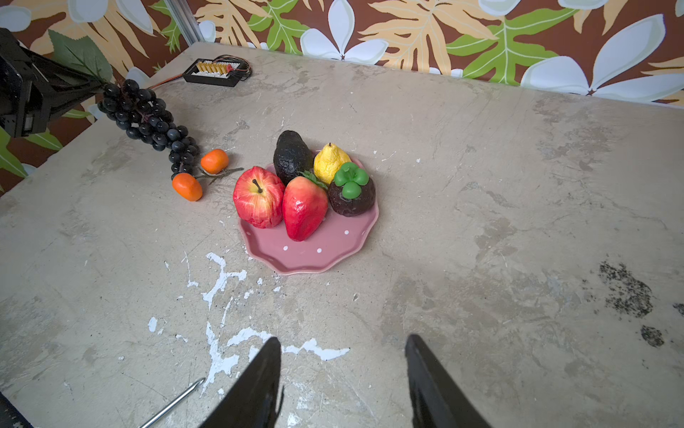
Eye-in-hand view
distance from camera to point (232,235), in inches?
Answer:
13.9
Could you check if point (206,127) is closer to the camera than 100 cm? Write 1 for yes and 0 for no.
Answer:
1
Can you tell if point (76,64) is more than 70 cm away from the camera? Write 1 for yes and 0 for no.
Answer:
0
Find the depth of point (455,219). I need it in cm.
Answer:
32.7
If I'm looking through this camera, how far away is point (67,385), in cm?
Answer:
27.5
